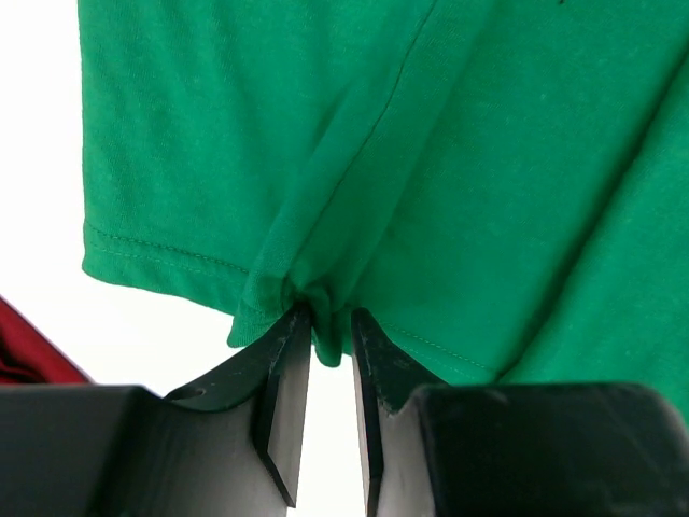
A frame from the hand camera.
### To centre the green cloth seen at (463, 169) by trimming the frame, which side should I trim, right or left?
left

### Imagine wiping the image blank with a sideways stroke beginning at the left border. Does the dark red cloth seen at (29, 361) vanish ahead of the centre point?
yes

